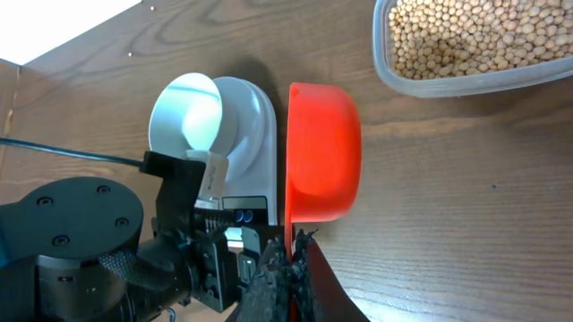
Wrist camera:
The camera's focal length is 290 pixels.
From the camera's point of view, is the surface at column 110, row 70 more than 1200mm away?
no
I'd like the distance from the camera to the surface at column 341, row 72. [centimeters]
approximately 34.6cm
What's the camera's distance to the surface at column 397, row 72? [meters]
approximately 0.254m
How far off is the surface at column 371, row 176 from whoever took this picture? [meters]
approximately 0.310m
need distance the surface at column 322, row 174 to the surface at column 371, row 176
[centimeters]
approximately 23.7cm
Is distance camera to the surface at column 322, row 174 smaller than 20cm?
yes
